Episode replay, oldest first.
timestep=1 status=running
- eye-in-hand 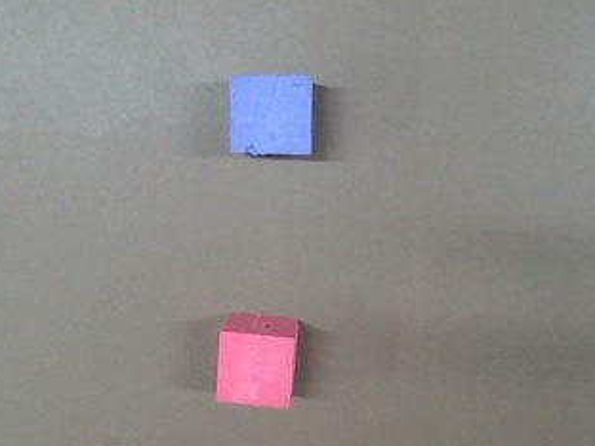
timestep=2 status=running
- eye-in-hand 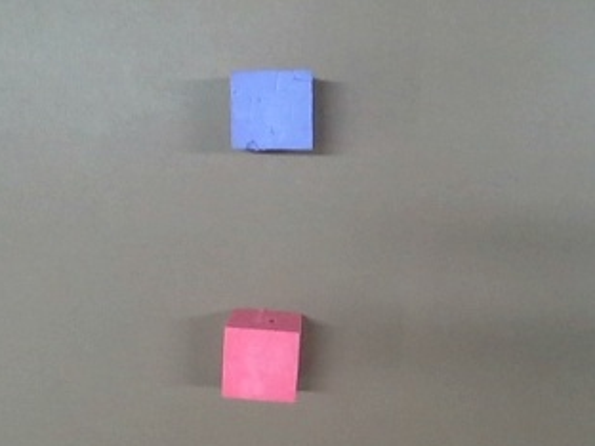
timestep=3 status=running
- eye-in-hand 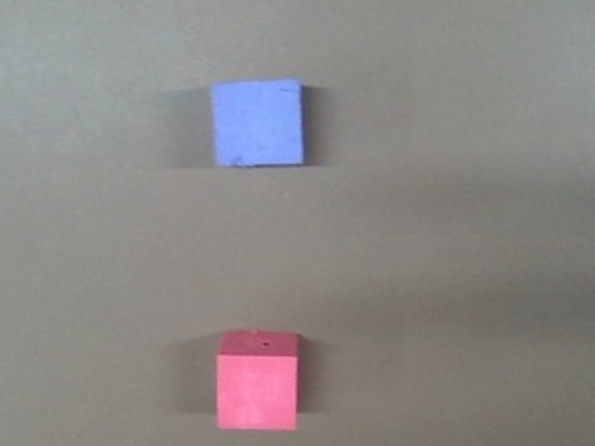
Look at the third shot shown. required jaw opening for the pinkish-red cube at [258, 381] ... 0.06 m
